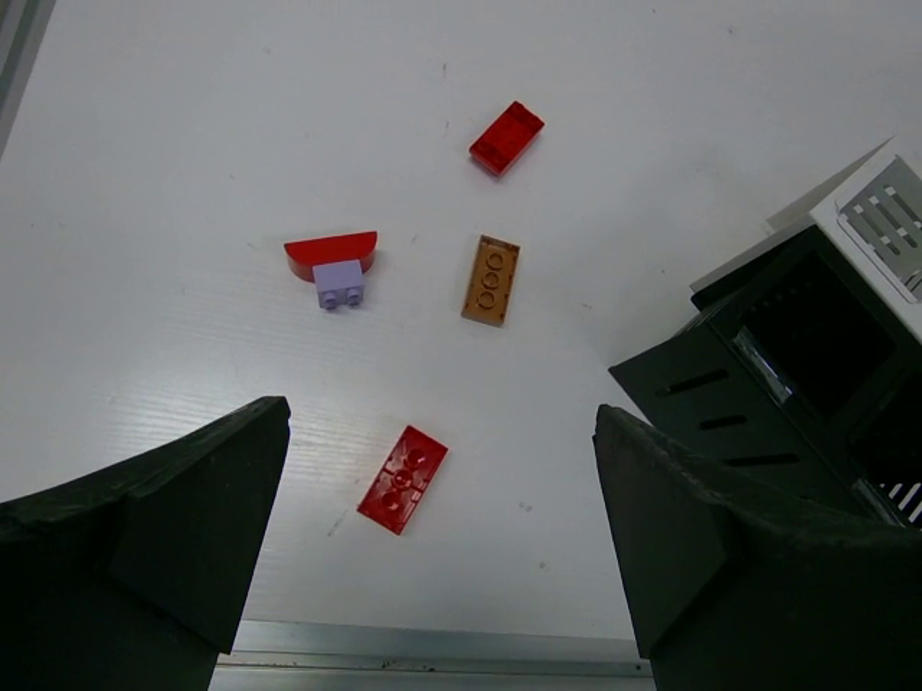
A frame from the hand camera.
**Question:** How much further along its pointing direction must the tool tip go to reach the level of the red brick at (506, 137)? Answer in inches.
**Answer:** 13.0 inches

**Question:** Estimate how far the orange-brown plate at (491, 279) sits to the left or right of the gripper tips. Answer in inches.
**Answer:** right: 1.1 inches

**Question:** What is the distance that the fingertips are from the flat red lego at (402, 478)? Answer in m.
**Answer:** 0.231 metres

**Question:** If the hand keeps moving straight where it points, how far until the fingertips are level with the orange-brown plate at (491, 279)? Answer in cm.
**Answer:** 22.8 centimetres

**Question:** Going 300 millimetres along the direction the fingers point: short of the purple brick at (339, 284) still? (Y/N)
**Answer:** N

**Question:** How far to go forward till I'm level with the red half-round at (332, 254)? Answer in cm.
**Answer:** 21.0 centimetres

